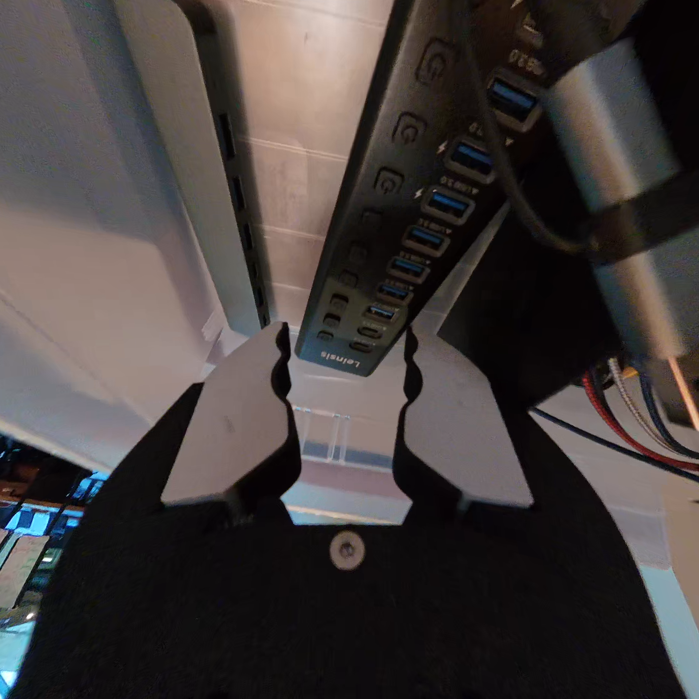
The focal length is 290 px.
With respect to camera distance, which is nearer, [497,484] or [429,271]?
[497,484]

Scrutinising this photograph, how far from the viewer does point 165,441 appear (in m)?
0.072

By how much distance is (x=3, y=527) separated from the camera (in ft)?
6.181

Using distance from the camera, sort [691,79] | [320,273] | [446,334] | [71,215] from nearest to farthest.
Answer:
1. [691,79]
2. [71,215]
3. [320,273]
4. [446,334]

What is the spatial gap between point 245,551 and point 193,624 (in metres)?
0.010

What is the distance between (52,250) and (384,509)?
164 mm

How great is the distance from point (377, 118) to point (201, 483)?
99mm

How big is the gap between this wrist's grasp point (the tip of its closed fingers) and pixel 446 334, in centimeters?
5.0

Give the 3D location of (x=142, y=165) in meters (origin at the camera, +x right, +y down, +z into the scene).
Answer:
(-0.074, -0.066, 0.105)

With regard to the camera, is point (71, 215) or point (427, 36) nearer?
point (427, 36)

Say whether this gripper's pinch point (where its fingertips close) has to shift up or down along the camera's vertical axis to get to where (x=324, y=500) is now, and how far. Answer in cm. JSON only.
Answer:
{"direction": "down", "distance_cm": 8.8}

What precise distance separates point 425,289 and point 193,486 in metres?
0.101

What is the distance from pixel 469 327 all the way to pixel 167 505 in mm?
116

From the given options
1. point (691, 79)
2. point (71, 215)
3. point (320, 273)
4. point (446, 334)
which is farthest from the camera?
point (446, 334)

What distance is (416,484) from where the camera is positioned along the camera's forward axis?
0.235 ft

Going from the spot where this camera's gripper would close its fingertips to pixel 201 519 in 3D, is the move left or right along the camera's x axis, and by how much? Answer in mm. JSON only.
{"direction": "left", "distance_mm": 28}

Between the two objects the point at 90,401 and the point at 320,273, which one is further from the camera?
the point at 320,273

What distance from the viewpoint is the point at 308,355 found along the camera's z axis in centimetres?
16.9

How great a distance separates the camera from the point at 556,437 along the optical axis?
19.0 cm

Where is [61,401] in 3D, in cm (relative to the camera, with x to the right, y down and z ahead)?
(-8.2, 1.5, 8.4)

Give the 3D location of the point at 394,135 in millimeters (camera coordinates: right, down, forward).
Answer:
(12, -58, 79)

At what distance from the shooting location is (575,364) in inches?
2.67

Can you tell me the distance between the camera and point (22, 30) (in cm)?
6.6

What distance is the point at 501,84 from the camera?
0.227ft

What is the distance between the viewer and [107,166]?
0.303ft

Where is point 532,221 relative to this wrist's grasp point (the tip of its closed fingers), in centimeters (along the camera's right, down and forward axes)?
(3.0, -1.0, -9.6)

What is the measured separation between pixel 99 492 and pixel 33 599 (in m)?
6.984
